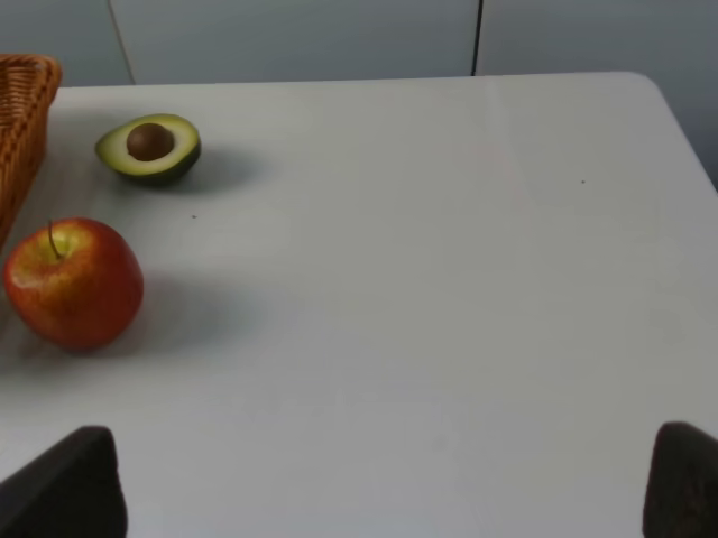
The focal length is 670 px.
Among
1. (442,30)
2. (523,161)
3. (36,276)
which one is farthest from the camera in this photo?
(442,30)

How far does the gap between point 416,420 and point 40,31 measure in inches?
27.62

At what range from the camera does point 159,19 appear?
2.653ft

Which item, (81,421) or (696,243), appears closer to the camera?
(81,421)

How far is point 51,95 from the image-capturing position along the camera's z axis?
0.552 m

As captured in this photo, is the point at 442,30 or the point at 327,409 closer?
the point at 327,409

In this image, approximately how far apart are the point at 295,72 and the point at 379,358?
0.523 metres

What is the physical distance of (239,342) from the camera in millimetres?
457

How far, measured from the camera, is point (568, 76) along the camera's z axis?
660 millimetres

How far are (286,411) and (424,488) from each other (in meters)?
0.096

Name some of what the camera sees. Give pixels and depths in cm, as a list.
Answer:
- red apple (74, 283): 40.9 cm
- avocado (150, 148): 53.9 cm

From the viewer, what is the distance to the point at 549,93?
25.27 inches

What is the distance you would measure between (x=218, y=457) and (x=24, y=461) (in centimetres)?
11.5

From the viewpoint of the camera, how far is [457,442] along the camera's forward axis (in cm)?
40.4

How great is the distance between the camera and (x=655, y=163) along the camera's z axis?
22.48 inches

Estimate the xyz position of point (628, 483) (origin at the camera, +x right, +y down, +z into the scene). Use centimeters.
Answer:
(15.4, 11.9, 38.5)

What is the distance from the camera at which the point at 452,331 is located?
0.459 meters

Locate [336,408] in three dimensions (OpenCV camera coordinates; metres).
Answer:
(-0.013, 0.084, 0.421)
